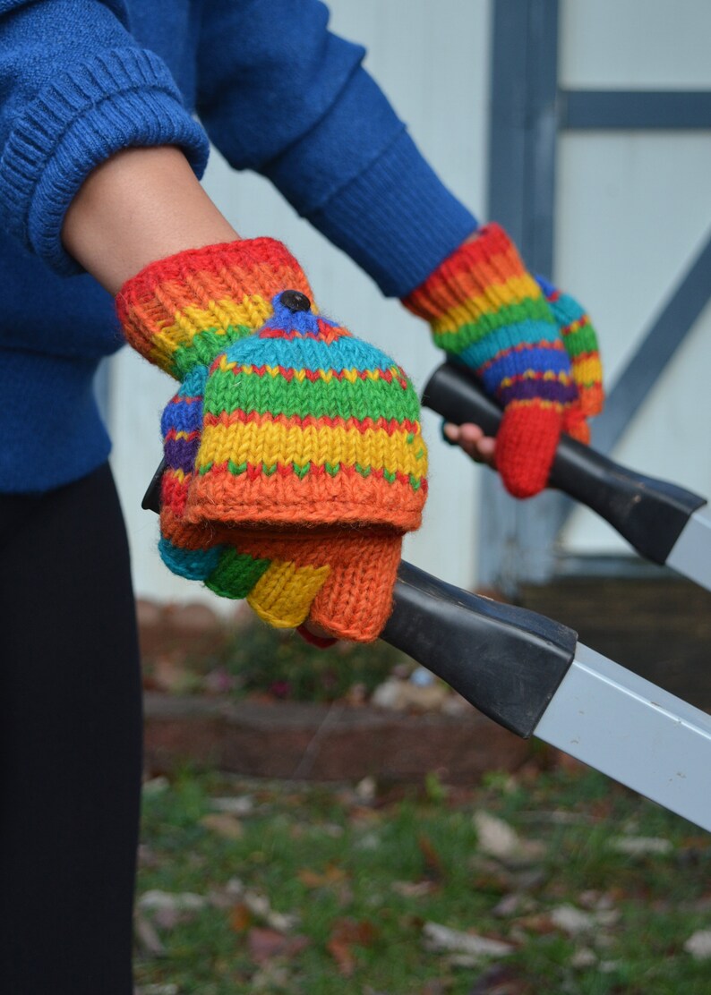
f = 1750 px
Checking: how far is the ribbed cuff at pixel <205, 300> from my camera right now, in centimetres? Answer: The depth is 79.8 centimetres.
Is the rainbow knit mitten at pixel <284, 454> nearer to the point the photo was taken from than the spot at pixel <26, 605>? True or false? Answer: true
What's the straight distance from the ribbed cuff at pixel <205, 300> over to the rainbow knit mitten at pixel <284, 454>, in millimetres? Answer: Looks like 87 millimetres.
